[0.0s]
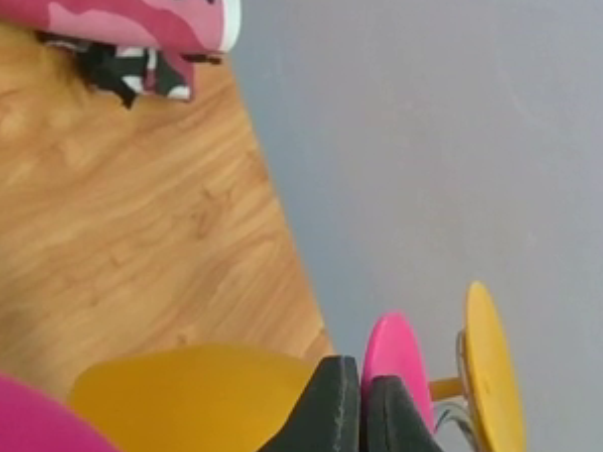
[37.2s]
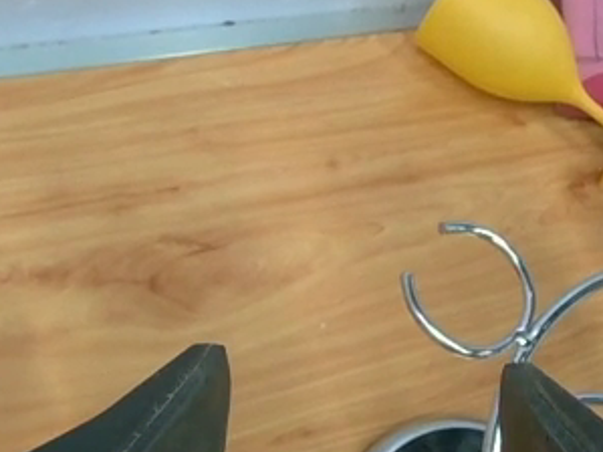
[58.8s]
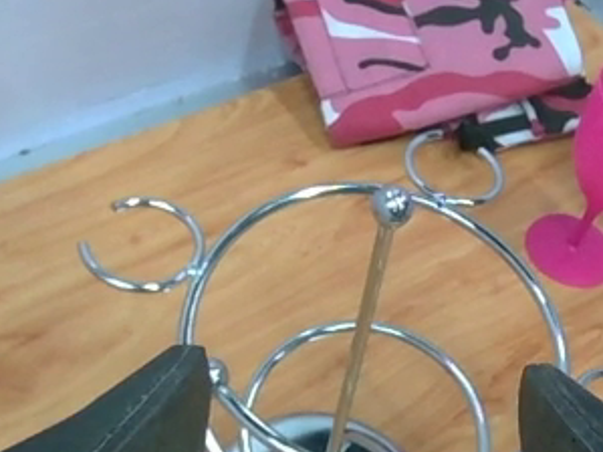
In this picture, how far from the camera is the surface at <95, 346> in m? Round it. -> About 0.58 metres.
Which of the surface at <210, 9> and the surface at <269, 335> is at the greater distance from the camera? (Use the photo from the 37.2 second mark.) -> That's the surface at <210, 9>.
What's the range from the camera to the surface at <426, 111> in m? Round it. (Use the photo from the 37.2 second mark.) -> 0.61 metres.
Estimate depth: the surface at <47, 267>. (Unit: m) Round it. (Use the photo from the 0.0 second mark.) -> The depth is 0.49 metres.
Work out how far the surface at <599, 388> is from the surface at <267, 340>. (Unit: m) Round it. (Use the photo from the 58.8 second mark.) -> About 0.24 metres apart.
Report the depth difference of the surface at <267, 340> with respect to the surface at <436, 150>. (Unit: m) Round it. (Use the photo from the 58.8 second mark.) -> That's about -0.14 metres.
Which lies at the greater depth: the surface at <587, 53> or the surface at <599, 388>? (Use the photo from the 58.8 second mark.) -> The farther one is the surface at <587, 53>.
